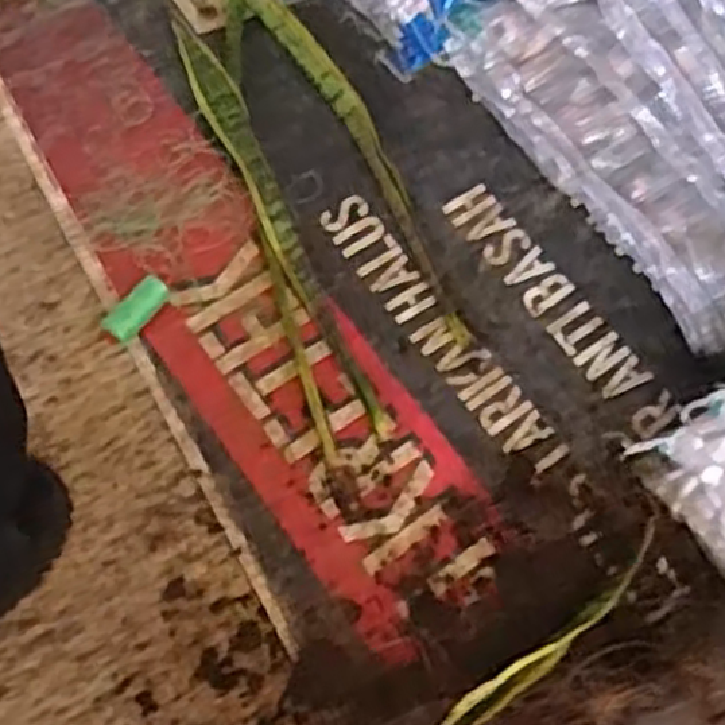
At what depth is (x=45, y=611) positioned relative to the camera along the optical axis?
66.0 centimetres

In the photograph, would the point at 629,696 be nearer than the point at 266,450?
Yes

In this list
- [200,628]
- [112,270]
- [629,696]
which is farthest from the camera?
[112,270]

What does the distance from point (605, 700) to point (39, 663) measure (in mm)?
343

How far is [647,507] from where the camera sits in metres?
0.700

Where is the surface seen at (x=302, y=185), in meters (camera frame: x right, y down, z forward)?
(-0.046, -0.135, 0.768)

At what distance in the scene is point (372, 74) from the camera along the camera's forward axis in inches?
32.52

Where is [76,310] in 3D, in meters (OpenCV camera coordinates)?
(-0.207, -0.038, 0.736)

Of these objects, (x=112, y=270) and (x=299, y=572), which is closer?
(x=299, y=572)

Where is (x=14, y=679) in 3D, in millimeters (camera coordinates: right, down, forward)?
(-214, 194, 644)

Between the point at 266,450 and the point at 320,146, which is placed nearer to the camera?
the point at 266,450

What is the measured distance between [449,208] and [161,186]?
0.223 meters

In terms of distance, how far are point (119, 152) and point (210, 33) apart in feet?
0.440

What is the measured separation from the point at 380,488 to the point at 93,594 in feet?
0.650

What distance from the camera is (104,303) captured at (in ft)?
2.414

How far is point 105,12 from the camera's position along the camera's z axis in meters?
0.832

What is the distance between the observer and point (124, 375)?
716 mm

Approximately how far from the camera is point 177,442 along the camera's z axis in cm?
70.7

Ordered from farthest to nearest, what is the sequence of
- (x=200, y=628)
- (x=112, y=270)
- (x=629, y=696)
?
(x=112, y=270)
(x=200, y=628)
(x=629, y=696)

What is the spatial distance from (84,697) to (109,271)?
0.960 feet

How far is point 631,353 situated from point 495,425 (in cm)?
12.4

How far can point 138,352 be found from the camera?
0.720m

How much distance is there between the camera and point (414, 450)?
71.3 centimetres
